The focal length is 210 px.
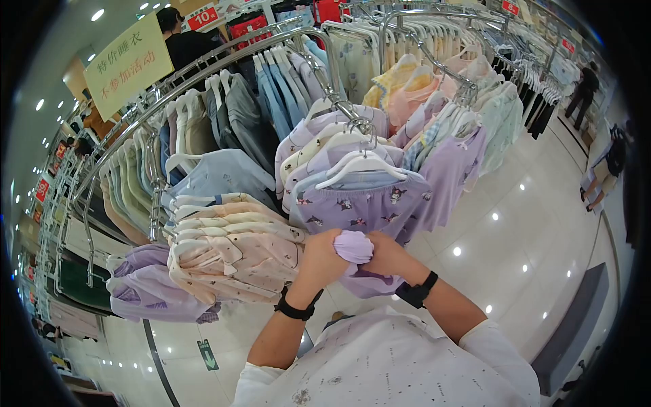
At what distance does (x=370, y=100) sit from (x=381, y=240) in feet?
1.587

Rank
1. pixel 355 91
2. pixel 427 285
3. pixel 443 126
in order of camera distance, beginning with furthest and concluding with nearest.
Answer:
pixel 355 91
pixel 443 126
pixel 427 285

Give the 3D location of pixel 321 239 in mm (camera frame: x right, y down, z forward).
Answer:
(0, 75, 351)

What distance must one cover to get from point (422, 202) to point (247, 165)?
0.581 metres

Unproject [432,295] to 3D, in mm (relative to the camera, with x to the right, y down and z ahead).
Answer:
(211, 191, 323)

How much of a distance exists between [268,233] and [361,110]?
456mm

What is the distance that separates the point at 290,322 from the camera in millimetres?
313

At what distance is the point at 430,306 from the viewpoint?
1.055 feet

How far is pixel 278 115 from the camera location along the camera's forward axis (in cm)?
64.0

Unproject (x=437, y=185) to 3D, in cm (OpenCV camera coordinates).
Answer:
(42.1, -3.5, 68.1)

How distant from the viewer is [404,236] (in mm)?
803

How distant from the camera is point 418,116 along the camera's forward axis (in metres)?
0.584

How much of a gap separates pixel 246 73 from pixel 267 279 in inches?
61.68

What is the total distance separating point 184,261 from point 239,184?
0.348 m

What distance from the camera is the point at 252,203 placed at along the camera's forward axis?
2.038ft

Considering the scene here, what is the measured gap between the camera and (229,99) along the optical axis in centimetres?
62.2

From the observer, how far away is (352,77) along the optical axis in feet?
2.663

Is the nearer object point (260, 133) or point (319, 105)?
point (319, 105)

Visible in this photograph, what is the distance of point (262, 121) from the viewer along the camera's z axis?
0.861 meters

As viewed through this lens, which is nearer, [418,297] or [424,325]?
[418,297]

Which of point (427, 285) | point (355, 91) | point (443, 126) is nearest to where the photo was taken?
point (427, 285)

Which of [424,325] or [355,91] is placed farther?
[355,91]

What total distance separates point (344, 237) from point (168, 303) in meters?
0.900
